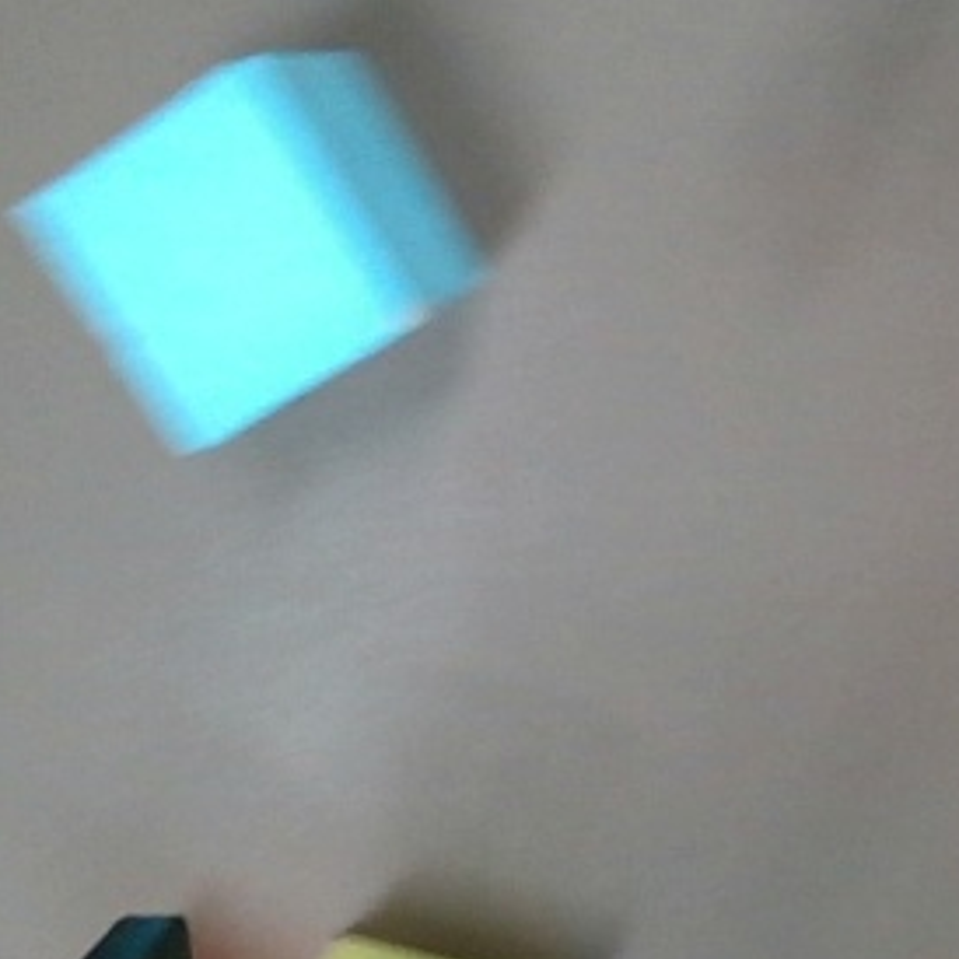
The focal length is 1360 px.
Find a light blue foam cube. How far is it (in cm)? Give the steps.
Pixel: (267, 229)
Endpoints: (168, 107), (337, 373)
Size in pixels = sqrt((337 - 168)^2 + (373 - 107)^2) = 315 px
Actual size: about 6.2 cm
Depth = focal length * actual size / size in pixels = 1360 * 6.2 / 315 = 26.8 cm
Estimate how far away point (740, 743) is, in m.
0.365
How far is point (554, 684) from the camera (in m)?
0.365
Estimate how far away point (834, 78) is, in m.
0.309
